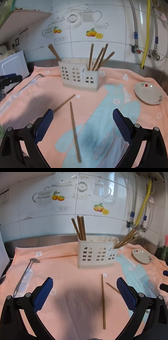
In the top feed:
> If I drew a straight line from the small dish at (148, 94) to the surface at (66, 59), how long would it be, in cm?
around 47.9 cm
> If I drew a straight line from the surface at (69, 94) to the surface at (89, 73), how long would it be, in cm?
around 13.6 cm
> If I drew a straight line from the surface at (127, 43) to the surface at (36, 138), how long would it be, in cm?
around 51.1 cm
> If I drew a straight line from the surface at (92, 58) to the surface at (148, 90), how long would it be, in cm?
around 39.1 cm
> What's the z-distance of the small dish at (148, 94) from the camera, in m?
around 0.316 m
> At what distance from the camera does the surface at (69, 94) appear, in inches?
around 14.6 in
